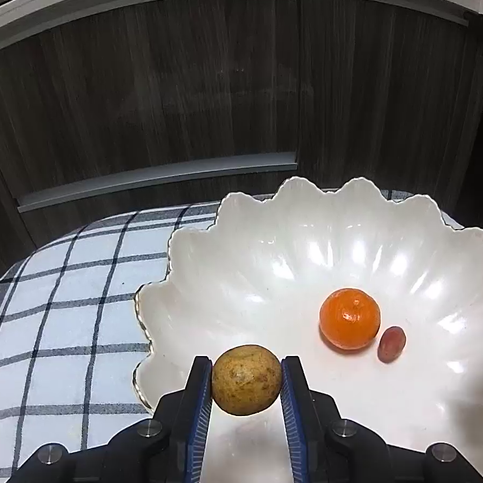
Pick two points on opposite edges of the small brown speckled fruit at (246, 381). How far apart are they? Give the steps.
Real size ≈ 2.5 cm
Endpoints: (246, 345), (246, 415)
Size in pixels = 415 - 345 = 70 px
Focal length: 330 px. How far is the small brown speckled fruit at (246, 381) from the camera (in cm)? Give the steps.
Distance from the camera = focal length · real size / size in pixels = 330 · 2.5 / 70 = 11.8 cm
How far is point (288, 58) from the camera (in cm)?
46.0
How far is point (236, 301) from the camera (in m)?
0.27
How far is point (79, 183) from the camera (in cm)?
57.4
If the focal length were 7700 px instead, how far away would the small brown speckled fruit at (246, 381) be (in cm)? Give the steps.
Distance from the camera = focal length · real size / size in pixels = 7700 · 2.5 / 70 = 275.0 cm
